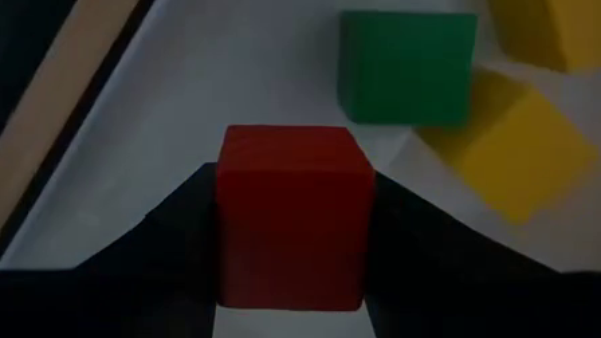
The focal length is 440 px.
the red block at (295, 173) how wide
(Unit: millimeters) Close to 28 mm.
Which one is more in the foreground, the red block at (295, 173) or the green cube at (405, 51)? The red block, it seems.
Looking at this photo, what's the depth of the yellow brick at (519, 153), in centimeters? I'd say 11.5 cm.
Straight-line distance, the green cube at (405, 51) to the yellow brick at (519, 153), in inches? My estimate is 1.7 in.
